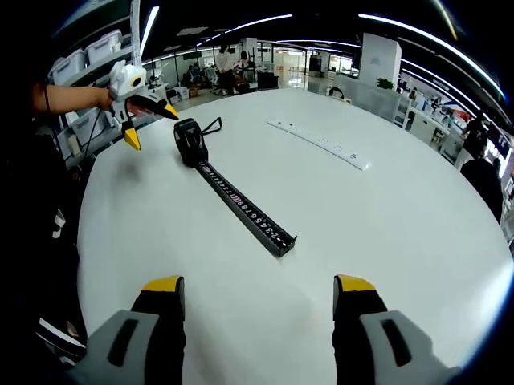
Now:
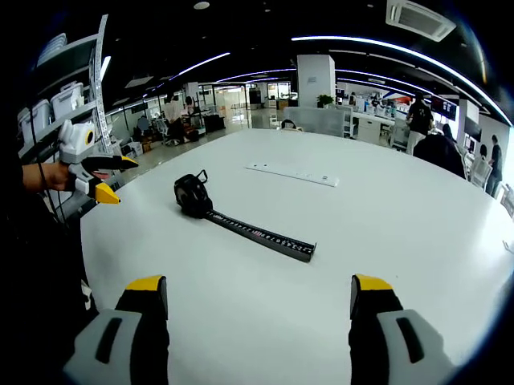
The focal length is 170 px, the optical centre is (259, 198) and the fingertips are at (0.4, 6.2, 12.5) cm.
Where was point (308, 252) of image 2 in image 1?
[283, 245]
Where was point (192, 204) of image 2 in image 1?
[184, 150]
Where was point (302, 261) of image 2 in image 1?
[272, 254]
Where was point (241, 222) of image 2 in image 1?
[226, 180]
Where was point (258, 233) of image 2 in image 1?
[237, 198]
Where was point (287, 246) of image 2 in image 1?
[261, 228]
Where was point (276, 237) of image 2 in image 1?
[253, 211]
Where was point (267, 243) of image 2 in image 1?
[240, 215]
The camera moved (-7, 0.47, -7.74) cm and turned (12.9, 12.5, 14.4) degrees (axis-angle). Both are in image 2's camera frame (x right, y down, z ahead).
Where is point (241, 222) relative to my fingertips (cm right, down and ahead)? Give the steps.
Same point in image 1: (226, 180)
Lens distortion: small
With the camera's turn undone = (226, 180) rotated by (-12.9, -12.5, -14.4) degrees = (186, 233)
Parallax in x = 186 - 241 = -55 px
Pixels from centre = 186 - 259 = -73 px
Depth = (focal length * move right - pixels from centre * move ahead) / parallax = (170 * (-7) - (-73) * (-7.74)) / (-55) = (-1190 - 565.02) / (-55) = -1755.02 / (-55) = 31.9 cm
Right of the camera ≈ -3.5 cm
Down from the camera ≈ 4.7 cm
From the fingertips = (right, down, depth) - fingertips = (-3.5, 4.7, 31.9) - (0.4, 6.2, 12.5) = (-3.9, -1.5, 19.4) cm
Between the fingers? no
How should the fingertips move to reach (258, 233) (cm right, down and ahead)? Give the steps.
Same point in image 1: (237, 198)
Lens distortion: small
With the camera's turn undone = (237, 198) rotated by (-12.9, -12.5, -14.4) degrees = (202, 249)
Parallax in x = 202 - 258 = -56 px
Pixels from centre = 202 - 259 = -57 px
Depth = (focal length * move right - pixels from centre * move ahead) / parallax = (170 * (-7) - (-57) * (-7.74)) / (-56) = (-1190 - 441.18) / (-56) = -1631.18 / (-56) = 29.1 cm
Right of the camera ≈ -0.3 cm
Down from the camera ≈ 6.1 cm
From the fingertips = (right, down, depth) - fingertips = (-0.3, 6.1, 29.1) - (0.4, 6.2, 12.5) = (-0.7, -0.1, 16.6) cm
Between the fingers? no
